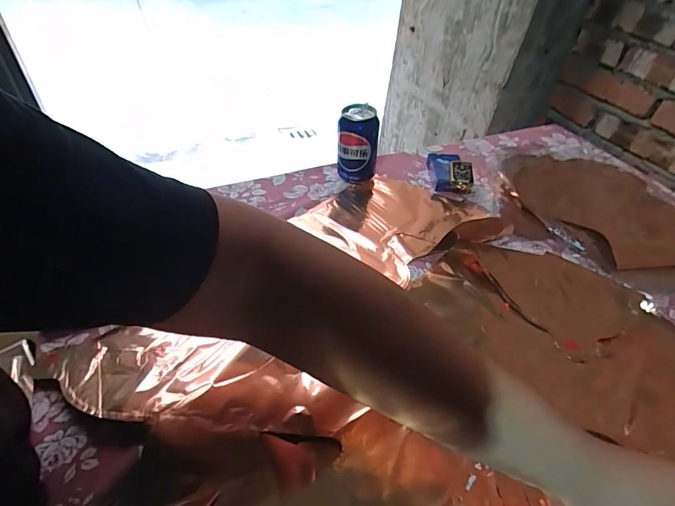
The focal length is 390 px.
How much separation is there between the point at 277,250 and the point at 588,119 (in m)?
0.873

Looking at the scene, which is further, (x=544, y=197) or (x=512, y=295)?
(x=544, y=197)

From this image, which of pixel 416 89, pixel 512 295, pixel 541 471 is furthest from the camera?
pixel 416 89

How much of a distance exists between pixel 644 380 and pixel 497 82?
27.03 inches

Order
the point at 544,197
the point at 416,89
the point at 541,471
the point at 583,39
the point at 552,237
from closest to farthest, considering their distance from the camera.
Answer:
the point at 541,471
the point at 552,237
the point at 544,197
the point at 583,39
the point at 416,89

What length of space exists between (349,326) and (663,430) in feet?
1.219

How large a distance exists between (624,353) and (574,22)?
712mm

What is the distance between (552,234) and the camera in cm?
57.3

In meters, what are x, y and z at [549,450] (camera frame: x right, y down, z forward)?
(0.136, 0.127, 0.249)

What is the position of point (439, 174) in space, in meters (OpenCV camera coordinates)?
(0.179, -0.137, 0.676)

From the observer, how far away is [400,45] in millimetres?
1126

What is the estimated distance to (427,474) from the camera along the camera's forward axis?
38.0 centimetres

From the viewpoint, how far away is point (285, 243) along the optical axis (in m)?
0.277

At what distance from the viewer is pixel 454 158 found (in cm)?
68.5

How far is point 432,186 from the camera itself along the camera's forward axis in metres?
0.661

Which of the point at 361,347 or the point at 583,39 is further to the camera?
the point at 583,39

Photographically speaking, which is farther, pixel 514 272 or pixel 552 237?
pixel 552 237

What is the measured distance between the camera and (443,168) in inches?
26.85

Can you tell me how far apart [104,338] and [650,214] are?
2.605ft

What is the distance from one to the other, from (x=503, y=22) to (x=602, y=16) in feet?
0.603

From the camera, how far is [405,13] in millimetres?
1102

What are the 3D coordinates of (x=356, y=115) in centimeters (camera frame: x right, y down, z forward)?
(2.9, -20.7, 58.1)

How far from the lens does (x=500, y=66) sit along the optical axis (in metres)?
0.849
